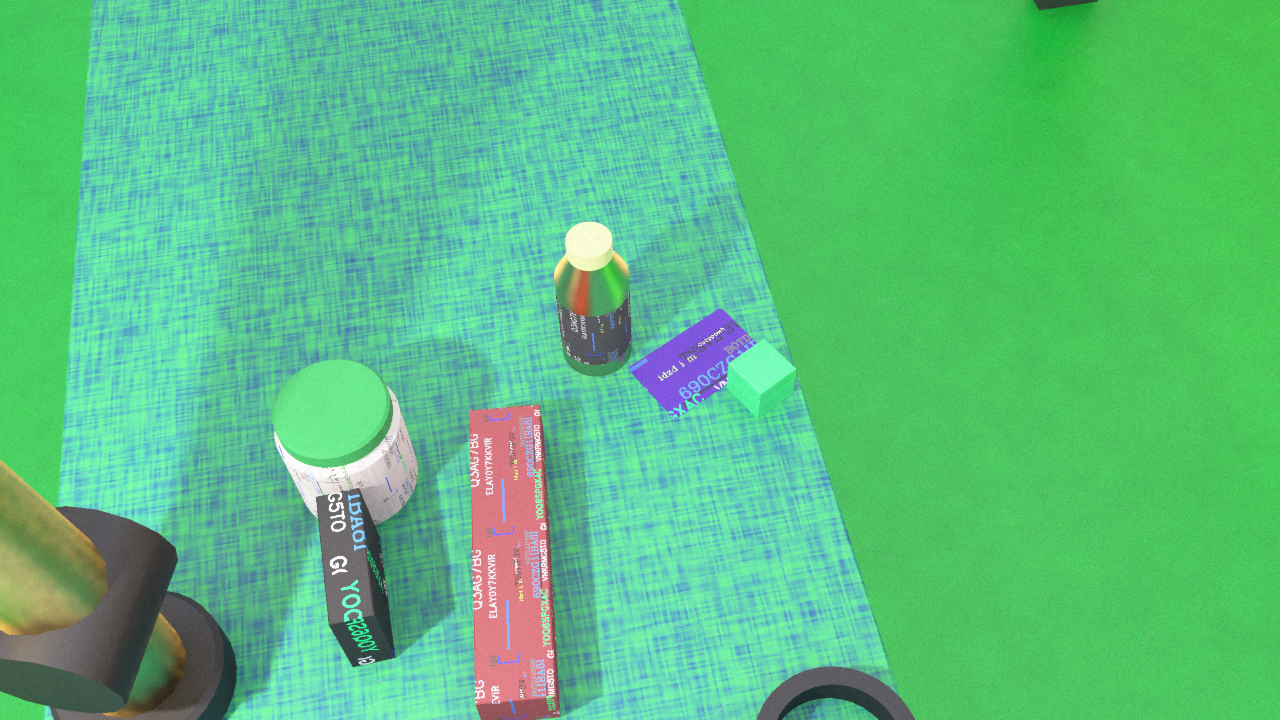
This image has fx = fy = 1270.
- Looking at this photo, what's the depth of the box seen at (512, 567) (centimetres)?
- 77.7 centimeters.
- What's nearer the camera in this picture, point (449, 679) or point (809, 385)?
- Point (449, 679).
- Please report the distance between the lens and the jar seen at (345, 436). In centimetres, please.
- 76.4 centimeters.
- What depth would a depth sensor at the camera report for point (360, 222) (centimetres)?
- 98.2 centimeters.
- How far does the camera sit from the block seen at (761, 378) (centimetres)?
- 85.7 centimeters.
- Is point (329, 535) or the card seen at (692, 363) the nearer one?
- Point (329, 535).
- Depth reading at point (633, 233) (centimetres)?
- 97.1 centimeters.
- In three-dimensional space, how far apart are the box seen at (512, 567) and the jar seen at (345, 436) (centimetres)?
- 12.8 centimeters.
